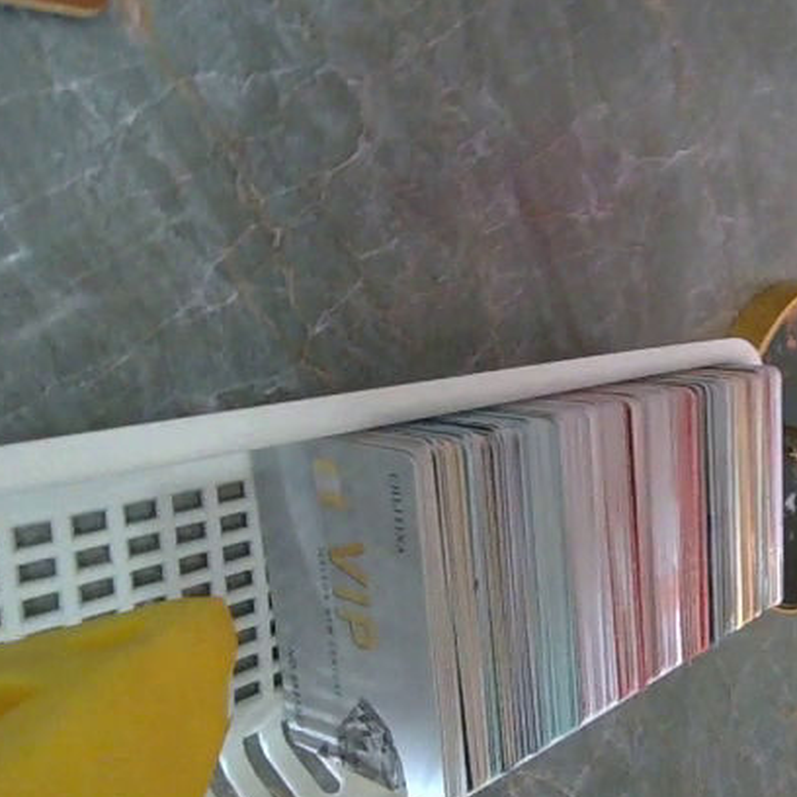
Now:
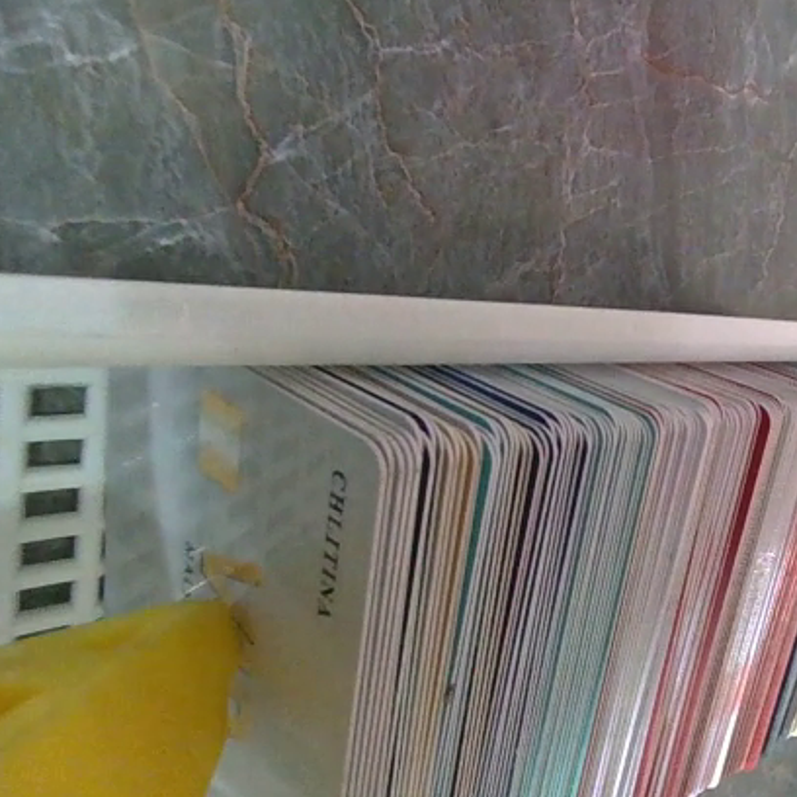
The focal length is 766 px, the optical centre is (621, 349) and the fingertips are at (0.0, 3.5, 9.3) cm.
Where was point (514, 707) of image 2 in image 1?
[517, 598]
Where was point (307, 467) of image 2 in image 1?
[376, 478]
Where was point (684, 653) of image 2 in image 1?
[622, 564]
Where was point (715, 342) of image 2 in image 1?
[594, 372]
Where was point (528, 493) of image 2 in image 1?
[491, 469]
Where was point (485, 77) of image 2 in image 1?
[422, 253]
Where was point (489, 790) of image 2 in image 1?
[516, 650]
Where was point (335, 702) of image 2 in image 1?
[416, 598]
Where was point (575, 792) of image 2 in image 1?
[573, 656]
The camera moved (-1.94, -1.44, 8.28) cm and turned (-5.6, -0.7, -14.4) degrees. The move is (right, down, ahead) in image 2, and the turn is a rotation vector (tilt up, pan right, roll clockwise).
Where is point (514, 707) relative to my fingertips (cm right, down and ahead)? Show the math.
In image 1: (517, 598)
Lens distortion: small
With the camera's turn undone = (517, 598) rotated by (5.6, 0.7, 14.4) degrees = (481, 487)
Parallax in y = 487 − 707 = -220 px
Pixels from centre = 487 − 349 = 138 px
Depth = (focal length × move down − pixels from centre × move ahead) ÷ parallax = (766 × (-1.44) − 138 × 8.28) ÷ (-220) = (-1103.04 − 1142.64) ÷ (-220) = -2245.68 ÷ (-220) = 10.2 cm
Right of the camera = (x − centre x) × depth ÷ focal length = (514 − 621) × 10.2 ÷ 766 = -1.4 cm
Down from the camera = (y − centre y) × depth ÷ focal length = (707 − 349) × 10.2 ÷ 766 = 4.8 cm
Offset = (right, down, depth) − fingertips = (-1.4, 4.8, 10.2) − (0.0, 3.5, 9.3) = (-1.4, 1.3, 0.9) cm
Between the fingers? maybe
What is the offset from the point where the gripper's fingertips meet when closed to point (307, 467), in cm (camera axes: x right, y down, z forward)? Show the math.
In image 1: (376, 478)
Lens distortion: small
With the camera's turn undone = (376, 478) rotated by (5.6, 0.7, 14.4) degrees = (373, 340)
Parallax in y = 340 − 467 = -127 px
Pixels from centre = 340 − 349 = -9 px
Depth = (focal length × move down − pixels from centre × move ahead) ÷ parallax = (766 × (-1.44) − (-9) × 8.28) ÷ (-127) = (-1103.04 − (-74.52)) ÷ (-127) = -1028.52 ÷ (-127) = 8.1 cm
Right of the camera = (x − centre x) × depth ÷ focal length = (307 − 621) × 8.1 ÷ 766 = -3.3 cm
Down from the camera = (y − centre y) × depth ÷ focal length = (467 − 349) × 8.1 ÷ 766 = 1.2 cm
Offset = (right, down, depth) − fingertips = (-3.3, 1.2, 8.1) − (0.0, 3.5, 9.3) = (-3.3, -2.3, -1.2) cm
Between the fingers? no
